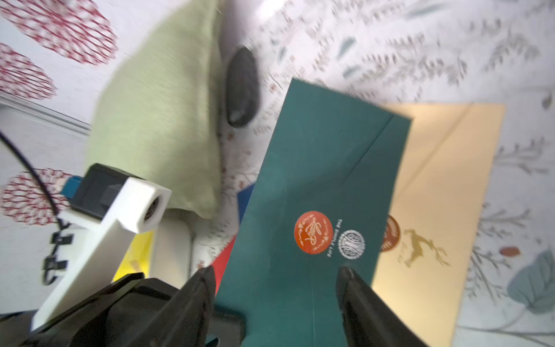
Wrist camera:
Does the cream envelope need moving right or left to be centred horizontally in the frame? Left
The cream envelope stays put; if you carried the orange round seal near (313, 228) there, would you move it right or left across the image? Right
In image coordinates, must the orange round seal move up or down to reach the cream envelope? Up
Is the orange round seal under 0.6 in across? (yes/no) No
